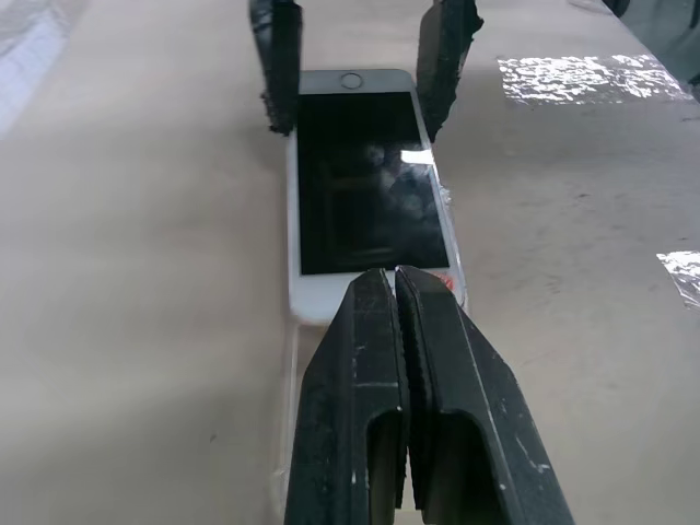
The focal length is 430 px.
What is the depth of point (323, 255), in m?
0.145
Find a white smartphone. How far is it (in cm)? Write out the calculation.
Pixel: (348, 230)
Endpoints: (288, 200), (437, 180)
Span in pixels = √((437 − 288)² + (200 − 180)²) = 150 px
Actual span ≈ 5.5 cm
Depth = focal length × actual span ÷ span in pixels = 430 × 5.5 ÷ 150 = 15.8 cm
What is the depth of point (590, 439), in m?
0.118
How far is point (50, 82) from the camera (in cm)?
23.1
